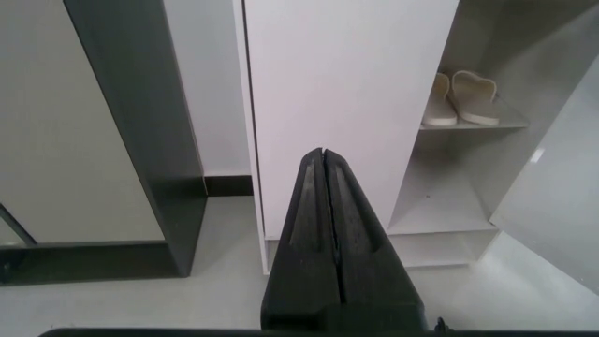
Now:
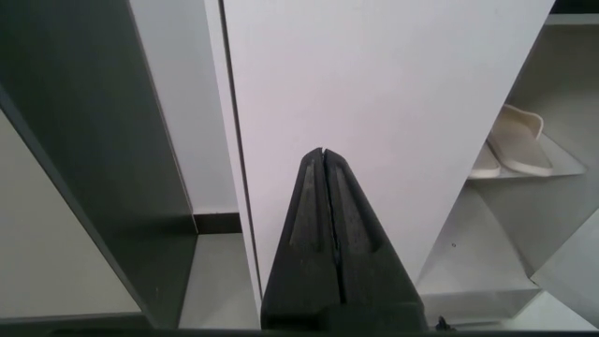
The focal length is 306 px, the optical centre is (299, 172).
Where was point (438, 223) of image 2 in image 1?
[403, 158]
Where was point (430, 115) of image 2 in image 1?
[387, 62]
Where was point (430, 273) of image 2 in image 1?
[403, 218]
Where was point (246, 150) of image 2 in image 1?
[252, 89]
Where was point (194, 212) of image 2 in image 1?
[205, 174]
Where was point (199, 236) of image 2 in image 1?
[209, 198]
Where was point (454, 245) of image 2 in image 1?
[428, 196]
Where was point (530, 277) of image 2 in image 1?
[488, 219]
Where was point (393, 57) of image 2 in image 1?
[356, 15]
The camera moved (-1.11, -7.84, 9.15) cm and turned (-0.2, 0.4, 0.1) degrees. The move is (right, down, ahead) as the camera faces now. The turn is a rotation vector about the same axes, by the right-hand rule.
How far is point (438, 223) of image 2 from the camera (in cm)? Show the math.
Match in image 1: (403, 158)
Lens distortion: small
With the camera's turn undone = (403, 158) rotated by (0.2, -0.4, -0.1) degrees = (401, 157)
Shift in y = 157 - 223 = -66 px
Pixels from centre = 157 - 172 = -15 px
Depth = (focal length × move down - pixels from centre × move ahead) / shift = (306 × (-7.84) - (-15) × 9.15) / (-66) = (-2399.04 - (-137.25)) / (-66) = -2261.79 / (-66) = 34.3 cm
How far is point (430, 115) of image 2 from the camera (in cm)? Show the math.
Match in image 1: (387, 62)
Lens distortion: small
With the camera's turn undone = (387, 62) rotated by (0.2, -0.4, -0.1) degrees = (385, 61)
Shift in y = 61 - 115 = -54 px
Pixels from centre = 61 - 172 = -111 px
Depth = (focal length × move down - pixels from centre × move ahead) / shift = (306 × (-7.84) - (-111) × 9.15) / (-54) = (-2399.04 - (-1015.65)) / (-54) = -1383.39 / (-54) = 25.6 cm
